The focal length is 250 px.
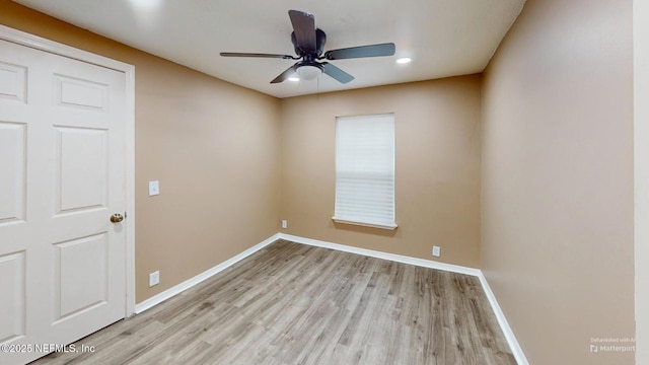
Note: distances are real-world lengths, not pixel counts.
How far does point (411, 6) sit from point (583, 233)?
1.59 metres

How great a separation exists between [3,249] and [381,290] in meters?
3.00

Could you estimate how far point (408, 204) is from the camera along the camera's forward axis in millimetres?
3350

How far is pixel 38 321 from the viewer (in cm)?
171

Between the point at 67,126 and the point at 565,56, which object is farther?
the point at 67,126

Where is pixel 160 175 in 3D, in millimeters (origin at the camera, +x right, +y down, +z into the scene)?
(-1613, -65, 2428)

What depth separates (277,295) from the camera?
2.58 m

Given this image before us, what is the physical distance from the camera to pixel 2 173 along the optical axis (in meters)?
1.56

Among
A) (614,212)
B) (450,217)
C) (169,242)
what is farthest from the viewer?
(450,217)

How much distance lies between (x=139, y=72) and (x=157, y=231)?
1487 mm

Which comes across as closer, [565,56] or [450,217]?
[565,56]

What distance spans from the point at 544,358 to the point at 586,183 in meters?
1.05

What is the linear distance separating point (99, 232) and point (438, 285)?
331 centimetres

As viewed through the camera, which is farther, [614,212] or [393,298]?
[393,298]

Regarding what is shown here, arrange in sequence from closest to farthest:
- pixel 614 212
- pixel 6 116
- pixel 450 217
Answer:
1. pixel 614 212
2. pixel 6 116
3. pixel 450 217

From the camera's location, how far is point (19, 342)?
1637mm

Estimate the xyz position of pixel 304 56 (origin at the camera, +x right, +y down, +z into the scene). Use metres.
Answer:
(-0.15, -0.95, 1.86)

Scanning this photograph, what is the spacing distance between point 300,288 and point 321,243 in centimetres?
127

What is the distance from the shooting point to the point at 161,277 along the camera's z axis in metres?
2.46

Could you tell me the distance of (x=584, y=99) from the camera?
3.34 feet

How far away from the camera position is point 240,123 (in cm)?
340

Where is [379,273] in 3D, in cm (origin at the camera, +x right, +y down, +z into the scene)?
(70, 114, 310)

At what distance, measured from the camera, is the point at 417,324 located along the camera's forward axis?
2135 mm
